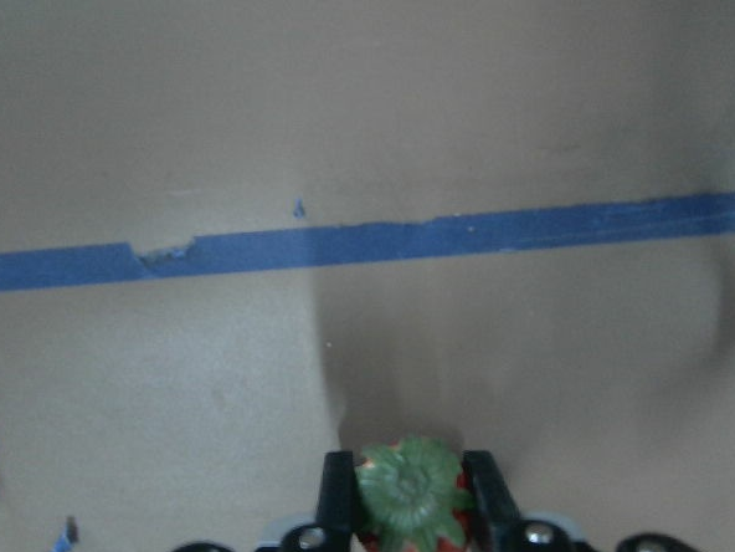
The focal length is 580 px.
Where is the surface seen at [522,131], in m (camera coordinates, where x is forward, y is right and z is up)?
(0.134, 0.036, 0.034)

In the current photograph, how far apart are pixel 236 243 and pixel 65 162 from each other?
0.04 metres

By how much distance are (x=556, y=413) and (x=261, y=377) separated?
0.08 meters

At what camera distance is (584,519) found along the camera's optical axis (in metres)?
0.16

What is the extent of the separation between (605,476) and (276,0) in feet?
0.48

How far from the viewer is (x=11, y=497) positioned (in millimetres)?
162

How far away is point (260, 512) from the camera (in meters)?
0.16

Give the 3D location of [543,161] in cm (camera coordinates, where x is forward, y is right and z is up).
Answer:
(13.6, 4.1, 2.7)

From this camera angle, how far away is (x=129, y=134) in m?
0.14

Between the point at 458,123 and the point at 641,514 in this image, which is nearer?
the point at 458,123

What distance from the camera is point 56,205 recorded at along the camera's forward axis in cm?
14.0

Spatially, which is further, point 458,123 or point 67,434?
point 67,434

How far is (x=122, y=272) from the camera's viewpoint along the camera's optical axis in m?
0.14

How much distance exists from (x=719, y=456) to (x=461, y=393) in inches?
2.86

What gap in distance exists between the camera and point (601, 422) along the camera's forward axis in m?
0.15

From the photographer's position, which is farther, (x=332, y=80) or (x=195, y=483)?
(x=195, y=483)

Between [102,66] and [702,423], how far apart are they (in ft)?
0.57

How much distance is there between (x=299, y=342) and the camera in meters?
0.15

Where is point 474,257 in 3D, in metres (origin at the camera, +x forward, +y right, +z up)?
(0.142, 0.026, 0.004)

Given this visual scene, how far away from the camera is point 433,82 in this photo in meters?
0.13

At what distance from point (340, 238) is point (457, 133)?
0.04 meters
